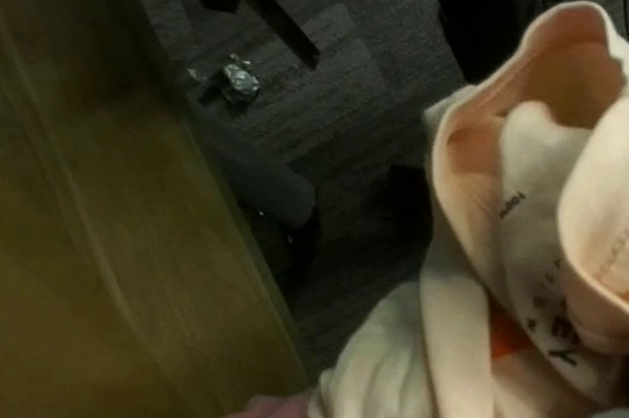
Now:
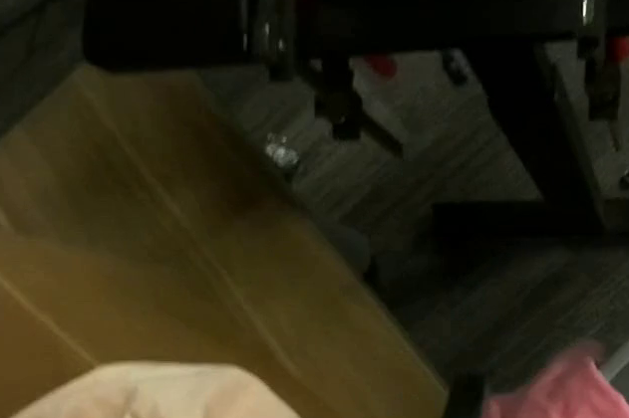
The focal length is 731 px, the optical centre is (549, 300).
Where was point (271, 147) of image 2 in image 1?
[231, 68]
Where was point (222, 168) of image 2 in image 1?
[96, 44]
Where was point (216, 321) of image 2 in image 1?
[36, 229]
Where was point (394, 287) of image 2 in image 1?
[334, 248]
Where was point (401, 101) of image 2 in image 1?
[384, 47]
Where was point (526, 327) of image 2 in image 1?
hidden
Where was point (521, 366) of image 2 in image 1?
hidden
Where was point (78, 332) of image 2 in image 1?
out of view
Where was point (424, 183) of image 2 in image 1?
[390, 142]
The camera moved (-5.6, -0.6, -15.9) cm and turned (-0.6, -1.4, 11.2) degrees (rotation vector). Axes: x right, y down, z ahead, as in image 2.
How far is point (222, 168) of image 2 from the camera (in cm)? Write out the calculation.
Same point in image 1: (96, 44)
Lens distortion: small
With the camera's turn undone = (96, 44) rotated by (0.6, 1.4, -11.2) degrees = (78, 130)
Parallax in x = 78 − 222 = -144 px
Pixels from centre = 78 − 549 = -471 px
Depth = (focal length × move right − pixels from centre × move ahead) / parallax = (731 × (-5.6) − (-471) × (-15.9)) / (-144) = (-4093.6 − 7488.9) / (-144) = -11582.5 / (-144) = 80.4 cm
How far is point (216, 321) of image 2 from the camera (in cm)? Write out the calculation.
Same point in image 1: (36, 229)
Lens distortion: small
With the camera's turn undone = (36, 229) rotated by (0.6, 1.4, -11.2) degrees = (57, 320)
Parallax in x = 57 − 216 = -159 px
Pixels from centre = 57 − 549 = -492 px
Depth = (focal length × move right − pixels from centre × move ahead) / parallax = (731 × (-5.6) − (-492) × (-15.9)) / (-159) = (-4093.6 − 7822.8) / (-159) = -11916.4 / (-159) = 74.9 cm
